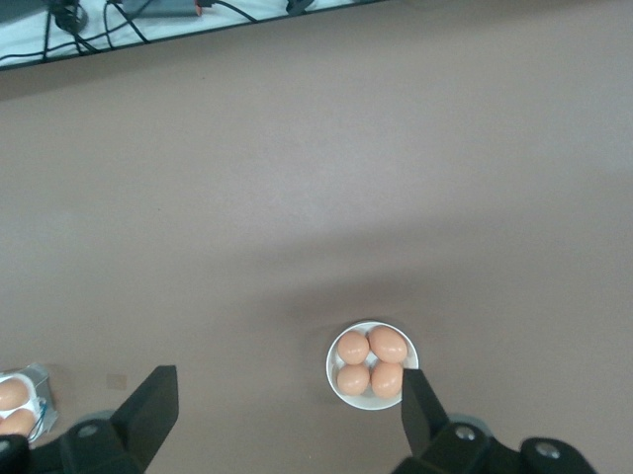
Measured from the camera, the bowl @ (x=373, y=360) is 52.2 centimetres away.
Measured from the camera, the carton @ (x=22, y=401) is 51.9 centimetres away.
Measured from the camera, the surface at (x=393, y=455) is 55.3 centimetres away.
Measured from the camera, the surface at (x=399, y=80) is 50.7 centimetres away.
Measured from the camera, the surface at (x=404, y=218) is 52.2 centimetres away.
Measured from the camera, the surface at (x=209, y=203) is 52.8 centimetres away.
